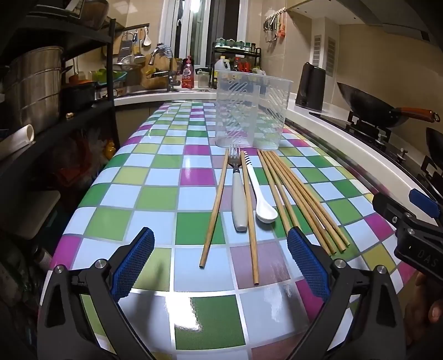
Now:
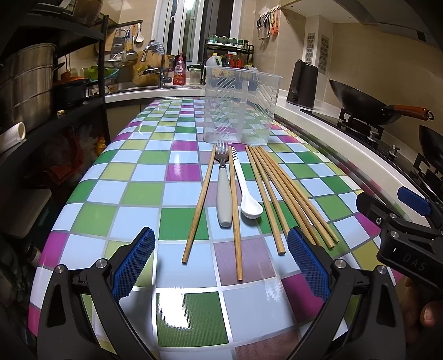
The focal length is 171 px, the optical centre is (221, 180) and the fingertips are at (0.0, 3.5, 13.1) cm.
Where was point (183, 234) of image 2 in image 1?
[200, 238]
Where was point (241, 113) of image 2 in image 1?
[252, 116]
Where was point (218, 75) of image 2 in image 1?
[230, 80]
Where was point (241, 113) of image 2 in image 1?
[253, 117]
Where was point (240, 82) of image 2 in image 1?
[251, 86]
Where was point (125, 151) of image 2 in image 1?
[137, 154]
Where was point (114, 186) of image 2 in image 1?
[127, 190]
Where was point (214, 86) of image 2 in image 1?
[226, 90]
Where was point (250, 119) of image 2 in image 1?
[260, 123]
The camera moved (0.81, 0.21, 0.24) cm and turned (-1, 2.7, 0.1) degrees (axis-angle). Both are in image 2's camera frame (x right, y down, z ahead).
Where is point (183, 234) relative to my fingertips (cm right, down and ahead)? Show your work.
Match in image 1: (200, 238)
Lens distortion: small
Corrected for the turn = (200, 238) rotated by (1, -2.7, -0.1) degrees = (192, 235)
Disparity in x = 192 − 183 = 9 px, too small to triangulate
Depth ≈ 15.3 cm
Right of the camera ≈ -3.6 cm
Down from the camera ≈ 5.1 cm
From the fingertips = (right, down, depth) − fingertips = (-3.6, 5.1, 15.3) − (0.0, 3.5, 13.1) = (-3.6, 1.6, 2.2) cm
Between the fingers? no
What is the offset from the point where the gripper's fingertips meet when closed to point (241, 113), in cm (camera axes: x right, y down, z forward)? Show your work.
Match in image 1: (252, 116)
Lens distortion: small
Corrected for the turn = (252, 116) rotated by (1, -2.7, -0.1) degrees = (244, 113)
Disparity in x = 244 − 241 = 3 px, too small to triangulate
Depth ≈ 31.6 cm
Right of the camera ≈ 3.8 cm
Down from the camera ≈ -13.2 cm
From the fingertips = (right, down, depth) − fingertips = (3.8, -13.2, 31.6) − (0.0, 3.5, 13.1) = (3.8, -16.7, 18.5) cm
Between the fingers? no
